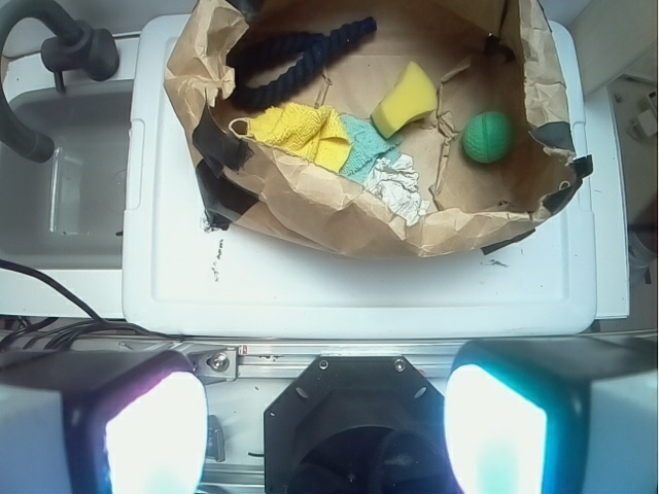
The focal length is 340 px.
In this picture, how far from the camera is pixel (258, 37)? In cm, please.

28.7 centimeters

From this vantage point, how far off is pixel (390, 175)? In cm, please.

27.4 centimeters

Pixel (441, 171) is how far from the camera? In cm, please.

28.3 centimeters

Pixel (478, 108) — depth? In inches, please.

11.3 inches

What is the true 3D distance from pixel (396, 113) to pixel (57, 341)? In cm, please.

35.9 centimeters

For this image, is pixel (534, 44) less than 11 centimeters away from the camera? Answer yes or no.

no

